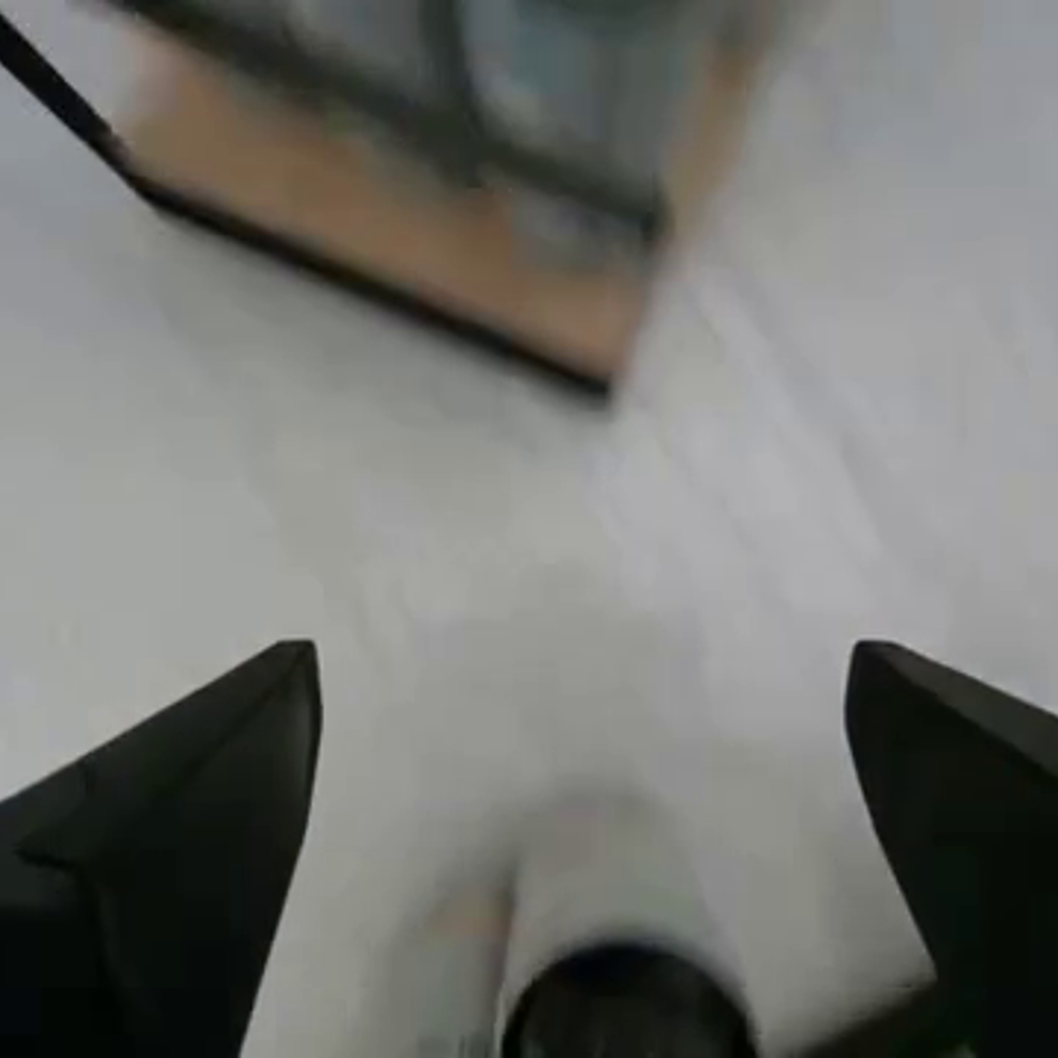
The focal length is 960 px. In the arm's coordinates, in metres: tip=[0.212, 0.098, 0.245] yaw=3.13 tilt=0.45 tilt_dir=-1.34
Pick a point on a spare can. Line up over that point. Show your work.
Spare can: at (621, 994)
Spot straight below the gripper: (617, 632)
Error right in the picture ≈ 0.002 m
Error up in the picture ≈ -0.077 m
Picture right, in the arm's axes = (cos(yaw), sin(yaw)) = (cos(3.13), sin(3.13)) = (-1.000, 0.012)
Picture up, in the arm's axes = (-sin(yaw), cos(yaw)) = (-0.012, -1.000)
Move = error right × picture right + error up × picture up = 0.002 × (-1.000, 0.012) + (-0.077) × (-0.012, -1.000) = (-0.001, 0.077) m
Goal = tip + move = (0.212, 0.098) + (-0.001, 0.077) = (0.211, 0.175) m
Distance to move = √((-0.001)² + 0.077²) = 0.077 m
Lined up before the move (within 0.02 m)? 0.077 ≥ 0.02, so no
